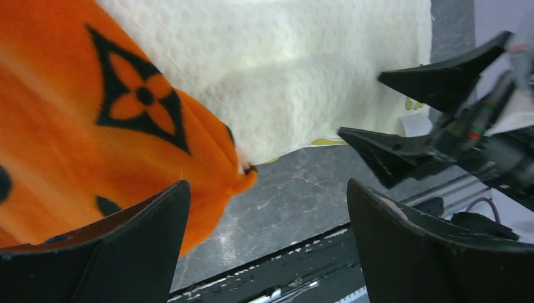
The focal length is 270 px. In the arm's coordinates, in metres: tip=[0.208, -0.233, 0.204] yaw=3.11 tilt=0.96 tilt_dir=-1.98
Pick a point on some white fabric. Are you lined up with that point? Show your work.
White fabric: pixel (279, 61)
Where the gripper would land, going straight down: (215, 171)
Error right in the image: about 0.067 m
Error up in the image: about 0.105 m
Image right, in the arm's axes = (cos(yaw), sin(yaw)) = (cos(3.11), sin(3.11)) = (-1.000, 0.032)
Image up, in the arm's axes = (-sin(yaw), cos(yaw)) = (-0.032, -1.000)
Move = error right * image right + error up * image up = 0.067 * (-1.000, 0.032) + 0.105 * (-0.032, -1.000) = (-0.070, -0.103) m
New position = tip + move = (0.208, -0.233) + (-0.070, -0.103) = (0.138, -0.336) m
Length of the move = sqrt((-0.070)^2 + (-0.103)^2) = 0.125 m
Lined up (within 0.02 m)? 0.125 >= 0.02, so no
